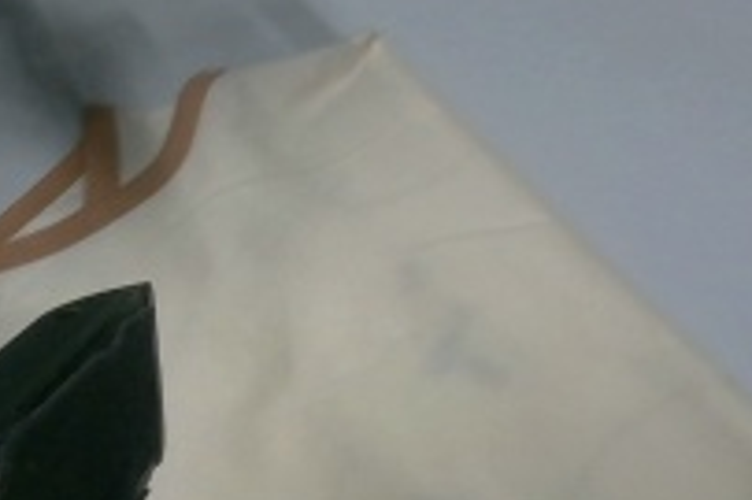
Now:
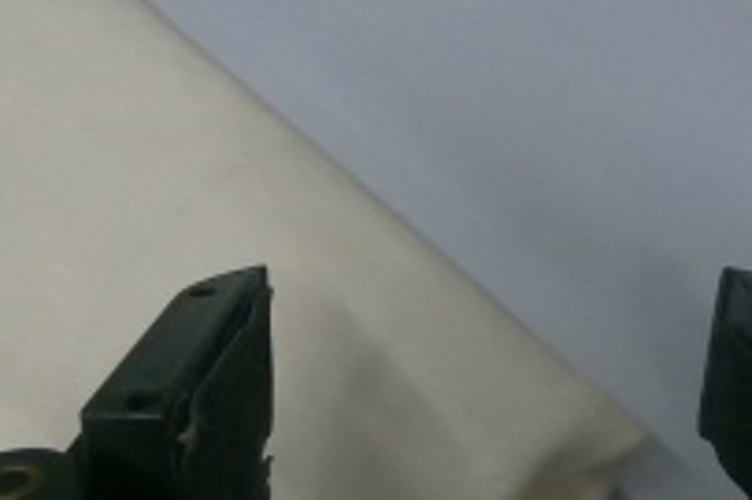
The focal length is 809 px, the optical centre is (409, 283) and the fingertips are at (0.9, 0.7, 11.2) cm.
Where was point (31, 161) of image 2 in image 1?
[529, 352]
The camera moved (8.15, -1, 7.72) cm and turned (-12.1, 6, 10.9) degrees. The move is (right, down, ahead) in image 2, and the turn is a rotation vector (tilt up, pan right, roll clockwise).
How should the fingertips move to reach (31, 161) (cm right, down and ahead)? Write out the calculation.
In image 1: (529, 352)
Lens distortion: small
Without the rotation = (529, 352) rotated by (12.1, -6, -10.9) degrees = (439, 166)
Shift in x = 439 - 31 = 408 px
Pixels from centre = 439 - 409 = 30 px
Depth = (focal length · move right - pixels from centre · move ahead) / shift = (809 · 8.15 - 30 · 7.72) / 408 = (6593.35 - 231.6) / 408 = 6361.75 / 408 = 15.6 cm
Right of the camera = (x - centre x) · depth / focal length = (31 - 409) · 15.6 / 809 = -7.3 cm
Down from the camera = (y - centre y) · depth / focal length = (161 - 283) · 15.6 / 809 = -2.4 cm
From the fingertips = (right, down, depth) - fingertips = (-7.3, -2.4, 15.6) - (0.9, 0.7, 11.2) = (-8.2, -3.1, 4.4) cm
Between the fingers? no
